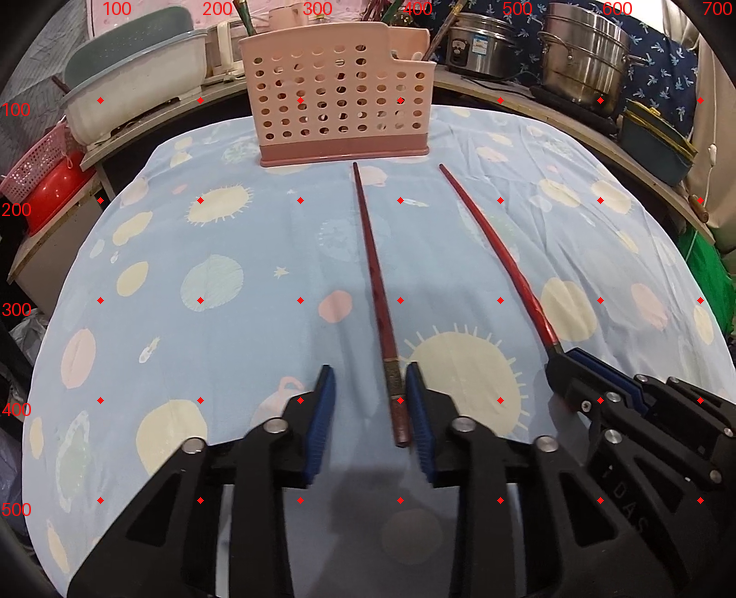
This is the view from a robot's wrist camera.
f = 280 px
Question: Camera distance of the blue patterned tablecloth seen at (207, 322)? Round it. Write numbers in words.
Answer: fifteen centimetres

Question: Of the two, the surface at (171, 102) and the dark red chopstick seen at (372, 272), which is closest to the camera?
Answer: the dark red chopstick seen at (372, 272)

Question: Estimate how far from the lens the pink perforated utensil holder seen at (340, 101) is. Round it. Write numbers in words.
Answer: twenty-two centimetres

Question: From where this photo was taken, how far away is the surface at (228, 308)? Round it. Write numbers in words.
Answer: fifteen centimetres

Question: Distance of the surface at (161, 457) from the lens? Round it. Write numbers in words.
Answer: nine centimetres

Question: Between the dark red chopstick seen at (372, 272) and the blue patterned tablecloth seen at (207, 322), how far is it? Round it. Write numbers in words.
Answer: ten centimetres

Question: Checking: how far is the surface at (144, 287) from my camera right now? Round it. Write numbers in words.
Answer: sixteen centimetres

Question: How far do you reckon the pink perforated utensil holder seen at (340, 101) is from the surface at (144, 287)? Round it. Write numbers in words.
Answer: twenty-four centimetres

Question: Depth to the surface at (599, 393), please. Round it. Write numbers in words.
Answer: nine centimetres

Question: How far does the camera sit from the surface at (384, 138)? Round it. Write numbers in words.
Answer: twenty-six centimetres

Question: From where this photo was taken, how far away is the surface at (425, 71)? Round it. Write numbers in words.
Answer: twenty centimetres

